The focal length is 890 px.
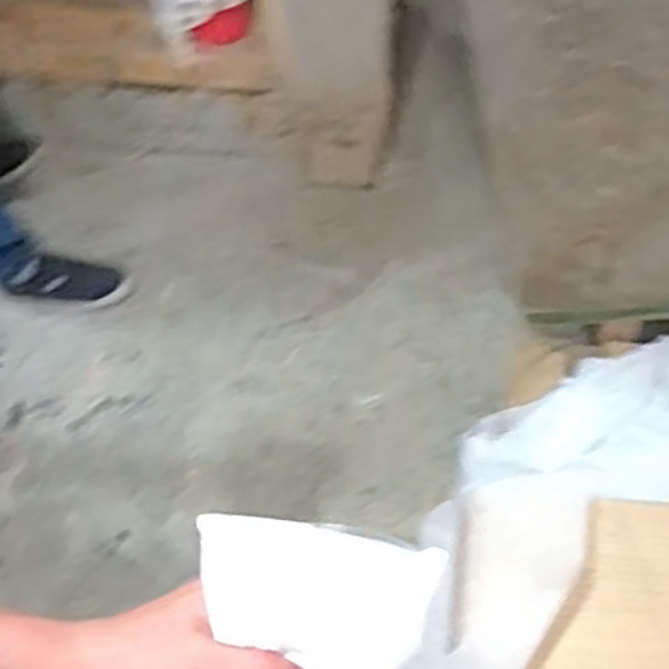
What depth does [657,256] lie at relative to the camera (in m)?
1.644

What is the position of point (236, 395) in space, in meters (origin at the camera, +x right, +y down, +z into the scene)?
(-0.180, 0.124, 1.736)

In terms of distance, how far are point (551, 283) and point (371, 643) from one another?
123.9 centimetres

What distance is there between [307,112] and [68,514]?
104.3 centimetres

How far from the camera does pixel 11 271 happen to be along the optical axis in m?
1.899

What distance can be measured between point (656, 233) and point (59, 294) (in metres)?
1.176

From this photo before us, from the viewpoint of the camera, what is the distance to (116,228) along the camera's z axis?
2.073 meters

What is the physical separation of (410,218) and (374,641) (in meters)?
1.651

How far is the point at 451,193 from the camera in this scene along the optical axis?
1.993 meters

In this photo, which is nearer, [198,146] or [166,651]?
[166,651]

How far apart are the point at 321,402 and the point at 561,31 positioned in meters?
1.080

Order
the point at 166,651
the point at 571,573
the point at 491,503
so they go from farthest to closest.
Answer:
the point at 491,503 → the point at 571,573 → the point at 166,651

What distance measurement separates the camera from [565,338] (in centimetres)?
158.0

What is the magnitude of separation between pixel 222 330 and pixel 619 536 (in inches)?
42.19

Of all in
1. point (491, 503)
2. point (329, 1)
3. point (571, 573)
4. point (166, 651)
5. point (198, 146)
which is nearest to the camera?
point (166, 651)

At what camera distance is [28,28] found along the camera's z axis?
2107 mm

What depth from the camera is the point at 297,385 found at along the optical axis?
174.3cm

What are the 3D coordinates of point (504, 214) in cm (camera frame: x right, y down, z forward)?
(35.0, -23.4, 182.7)

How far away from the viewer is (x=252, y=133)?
219.4 cm

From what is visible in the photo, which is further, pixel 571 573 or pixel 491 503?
pixel 491 503

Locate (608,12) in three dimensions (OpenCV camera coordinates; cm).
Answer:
(64.4, -73.1, 214.1)

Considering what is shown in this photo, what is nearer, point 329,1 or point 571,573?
point 571,573

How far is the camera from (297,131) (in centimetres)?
217.2
